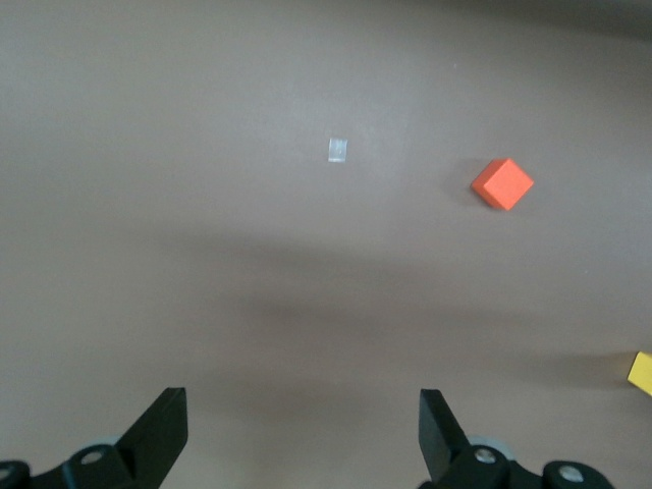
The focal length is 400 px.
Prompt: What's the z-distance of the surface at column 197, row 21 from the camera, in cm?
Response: ~52.2 centimeters

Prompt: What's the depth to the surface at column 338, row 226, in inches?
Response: ~22.5 inches

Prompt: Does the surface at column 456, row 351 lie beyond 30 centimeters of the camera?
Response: Yes

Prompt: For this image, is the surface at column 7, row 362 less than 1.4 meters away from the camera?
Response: Yes

